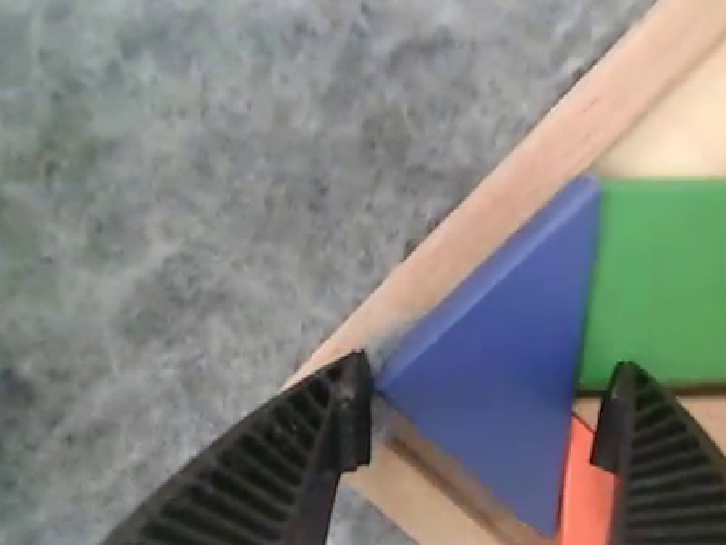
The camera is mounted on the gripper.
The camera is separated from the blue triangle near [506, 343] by 0.13 m.
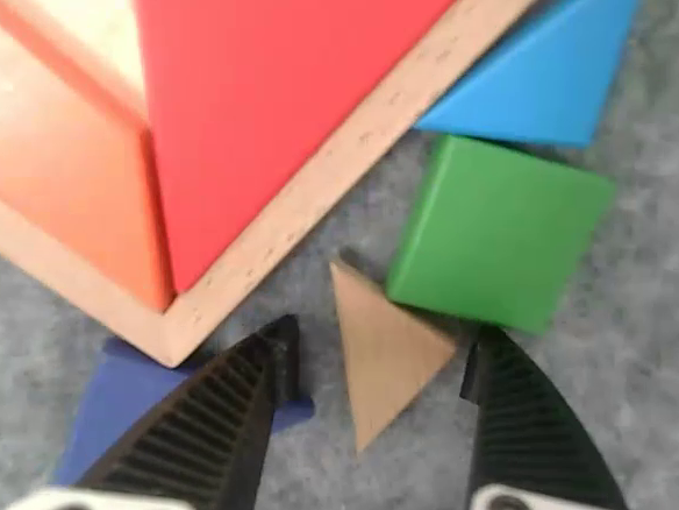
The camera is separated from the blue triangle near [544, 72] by 0.10 m.
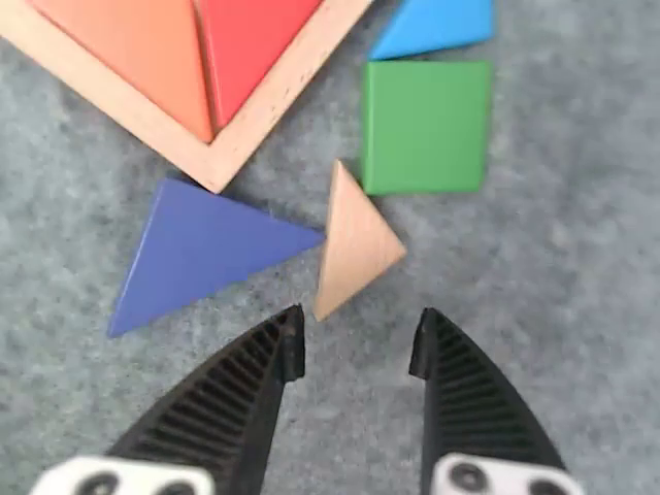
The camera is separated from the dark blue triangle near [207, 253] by 0.13 m.
